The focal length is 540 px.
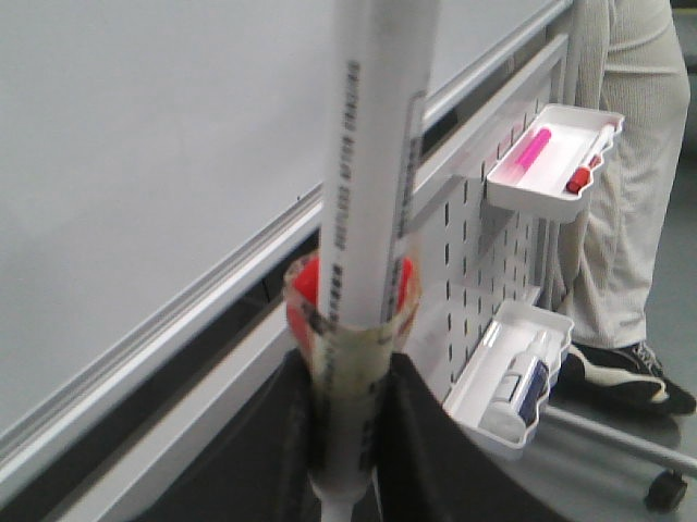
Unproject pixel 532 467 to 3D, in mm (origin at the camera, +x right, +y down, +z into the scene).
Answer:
(344, 428, 1018)

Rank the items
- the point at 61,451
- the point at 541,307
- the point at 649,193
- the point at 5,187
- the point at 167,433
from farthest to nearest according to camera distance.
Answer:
the point at 649,193 > the point at 541,307 > the point at 167,433 > the point at 61,451 > the point at 5,187

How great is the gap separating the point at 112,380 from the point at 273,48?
0.144 m

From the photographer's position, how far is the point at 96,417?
0.617 feet

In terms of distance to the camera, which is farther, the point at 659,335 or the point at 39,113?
the point at 659,335

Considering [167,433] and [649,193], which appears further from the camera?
[649,193]

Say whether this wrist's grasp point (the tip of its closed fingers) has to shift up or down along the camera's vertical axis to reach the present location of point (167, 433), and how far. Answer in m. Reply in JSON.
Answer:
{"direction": "down", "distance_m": 0.047}

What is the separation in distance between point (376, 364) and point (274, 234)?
0.155 meters

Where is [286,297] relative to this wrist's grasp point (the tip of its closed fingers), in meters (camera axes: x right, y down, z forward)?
(-0.013, -0.020, 0.001)

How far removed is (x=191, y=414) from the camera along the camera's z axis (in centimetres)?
23.1

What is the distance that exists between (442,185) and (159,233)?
0.277 meters

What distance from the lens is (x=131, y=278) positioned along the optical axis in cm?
19.1

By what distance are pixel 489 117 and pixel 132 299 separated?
351 mm

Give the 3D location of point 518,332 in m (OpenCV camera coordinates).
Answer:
(0.202, 0.110, 0.640)

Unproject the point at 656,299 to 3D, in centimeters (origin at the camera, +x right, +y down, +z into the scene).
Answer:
(73.9, 14.5, 130.4)

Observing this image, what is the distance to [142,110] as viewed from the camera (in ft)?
0.588

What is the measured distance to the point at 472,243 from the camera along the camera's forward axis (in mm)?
526

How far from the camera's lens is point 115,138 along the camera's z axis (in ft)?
0.569

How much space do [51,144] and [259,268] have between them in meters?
0.104

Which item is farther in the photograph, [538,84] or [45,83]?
[538,84]

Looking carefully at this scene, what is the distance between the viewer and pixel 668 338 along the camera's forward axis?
3.958ft

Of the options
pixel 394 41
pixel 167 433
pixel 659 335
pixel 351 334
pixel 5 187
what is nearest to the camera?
pixel 394 41

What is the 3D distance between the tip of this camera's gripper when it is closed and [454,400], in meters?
0.484

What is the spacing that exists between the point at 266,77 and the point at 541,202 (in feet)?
1.113

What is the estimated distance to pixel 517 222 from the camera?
658mm

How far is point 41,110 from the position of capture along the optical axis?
6.01 inches

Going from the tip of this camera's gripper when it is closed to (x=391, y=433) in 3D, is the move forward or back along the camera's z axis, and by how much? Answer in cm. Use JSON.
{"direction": "back", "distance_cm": 2.6}
